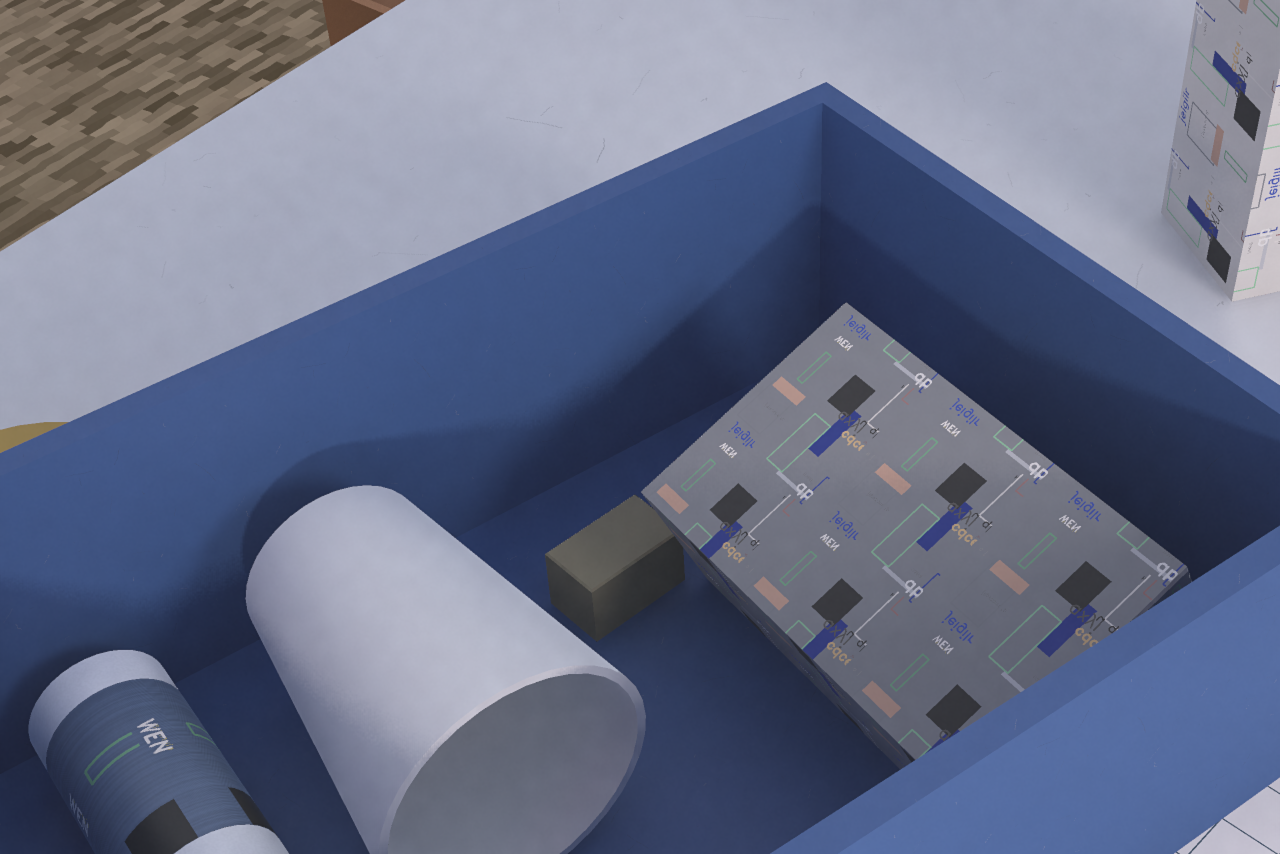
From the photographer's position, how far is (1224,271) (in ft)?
2.541

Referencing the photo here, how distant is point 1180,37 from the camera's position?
3.026 ft

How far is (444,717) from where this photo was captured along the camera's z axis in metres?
0.521

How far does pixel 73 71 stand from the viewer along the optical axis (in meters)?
2.698

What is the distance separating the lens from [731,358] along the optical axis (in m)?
0.731

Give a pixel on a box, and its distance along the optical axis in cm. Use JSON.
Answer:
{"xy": [902, 539], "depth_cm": 57.7}

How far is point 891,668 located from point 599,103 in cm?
42.7

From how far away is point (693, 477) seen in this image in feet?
2.027

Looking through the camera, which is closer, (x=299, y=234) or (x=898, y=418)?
(x=898, y=418)

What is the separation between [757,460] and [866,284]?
0.126 m

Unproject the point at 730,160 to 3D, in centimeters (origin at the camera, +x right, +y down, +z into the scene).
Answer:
(3.2, -9.4, 67.0)

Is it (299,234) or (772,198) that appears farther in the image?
(299,234)

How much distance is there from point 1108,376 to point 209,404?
286mm

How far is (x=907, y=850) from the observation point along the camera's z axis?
0.470 m

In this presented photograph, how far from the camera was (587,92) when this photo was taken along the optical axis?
2.999 ft

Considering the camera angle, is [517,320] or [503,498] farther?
[503,498]

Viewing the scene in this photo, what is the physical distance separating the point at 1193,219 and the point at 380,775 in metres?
0.442

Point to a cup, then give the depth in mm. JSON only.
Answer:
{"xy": [421, 666], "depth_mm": 537}

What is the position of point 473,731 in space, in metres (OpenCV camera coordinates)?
(-0.054, 0.099, 0.614)
